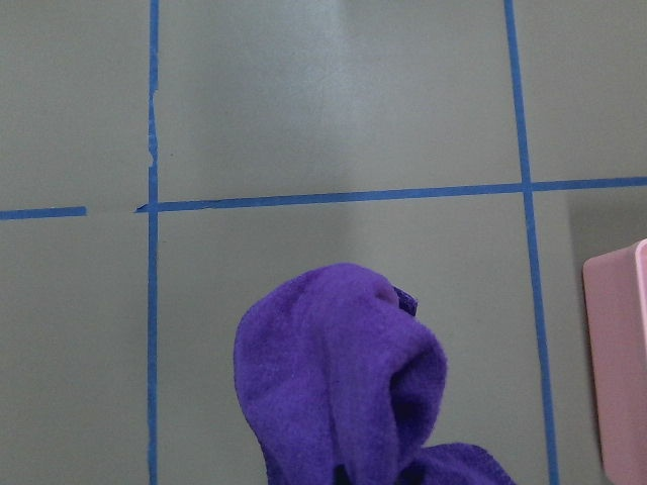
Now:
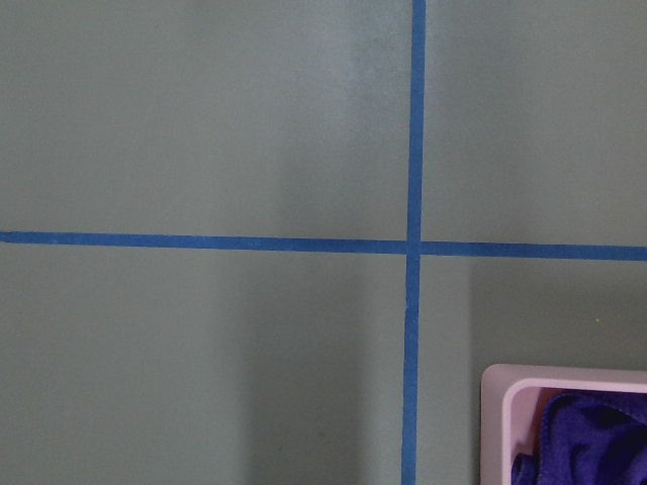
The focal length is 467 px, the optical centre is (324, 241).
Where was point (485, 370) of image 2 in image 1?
[586, 261]
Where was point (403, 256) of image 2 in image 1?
[520, 193]
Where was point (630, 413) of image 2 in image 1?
out of view
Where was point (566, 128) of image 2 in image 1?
[614, 102]
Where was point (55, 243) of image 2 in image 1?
[258, 205]
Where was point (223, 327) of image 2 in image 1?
[400, 254]
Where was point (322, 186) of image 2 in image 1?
[459, 149]
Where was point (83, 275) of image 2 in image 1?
[285, 227]
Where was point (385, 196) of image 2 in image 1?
[503, 153]
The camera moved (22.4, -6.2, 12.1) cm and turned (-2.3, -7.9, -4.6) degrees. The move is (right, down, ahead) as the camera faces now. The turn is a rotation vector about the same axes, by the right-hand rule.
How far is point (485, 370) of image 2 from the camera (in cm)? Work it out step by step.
Same point in image 1: (586, 261)
Lens distortion: small
Without the rotation = (586, 261) rotated by (2.3, 7.9, 4.6) degrees = (676, 269)
Disparity in x = 676 - 485 = 191 px
Pixels from centre = 676 - 324 = 352 px
Depth = (focal length * move right - pixels from centre * move ahead) / disparity = (467 * 22.4 - 352 * 12.1) / 191 = (10460.8 - 4259.2) / 191 = 6201.6 / 191 = 32.5 cm
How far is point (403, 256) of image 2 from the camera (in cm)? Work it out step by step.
Same point in image 1: (520, 193)
Lens distortion: small
Without the rotation = (520, 193) rotated by (2.3, 7.9, 4.6) degrees = (606, 190)
Disparity in x = 606 - 403 = 203 px
Pixels from centre = 606 - 324 = 282 px
Depth = (focal length * move right - pixels from centre * move ahead) / disparity = (467 * 22.4 - 282 * 12.1) / 203 = (10460.8 - 3412.2) / 203 = 7048.6 / 203 = 34.7 cm
